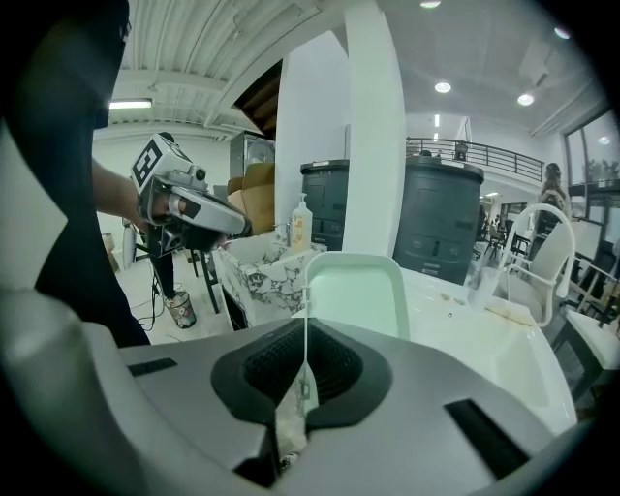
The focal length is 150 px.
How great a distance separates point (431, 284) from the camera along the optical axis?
43.7cm

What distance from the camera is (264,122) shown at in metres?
2.150

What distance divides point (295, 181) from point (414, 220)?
107.7 centimetres

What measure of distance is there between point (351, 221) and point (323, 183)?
1.802 ft

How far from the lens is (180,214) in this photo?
146 mm

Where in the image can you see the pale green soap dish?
(357, 292)

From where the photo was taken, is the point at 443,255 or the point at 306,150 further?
the point at 306,150

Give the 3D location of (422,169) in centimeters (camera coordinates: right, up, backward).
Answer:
(61.1, 41.7, -62.8)

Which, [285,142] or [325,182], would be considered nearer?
[325,182]

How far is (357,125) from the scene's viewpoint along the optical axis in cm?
51.6

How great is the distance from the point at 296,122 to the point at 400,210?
4.209 ft

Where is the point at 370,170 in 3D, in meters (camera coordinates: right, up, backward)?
(0.248, 0.309, -0.544)

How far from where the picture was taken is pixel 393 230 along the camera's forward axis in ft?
1.989

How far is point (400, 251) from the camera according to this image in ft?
2.607

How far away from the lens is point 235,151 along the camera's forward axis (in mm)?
1775

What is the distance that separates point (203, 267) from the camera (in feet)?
3.564

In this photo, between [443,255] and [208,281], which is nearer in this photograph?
[443,255]

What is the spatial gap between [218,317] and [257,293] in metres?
1.114
